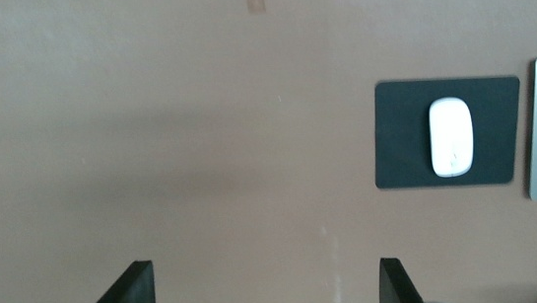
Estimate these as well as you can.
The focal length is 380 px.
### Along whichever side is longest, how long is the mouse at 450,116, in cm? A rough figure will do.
12 centimetres

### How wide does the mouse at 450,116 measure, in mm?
60 millimetres

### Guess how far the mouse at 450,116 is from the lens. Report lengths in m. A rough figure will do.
0.54 metres

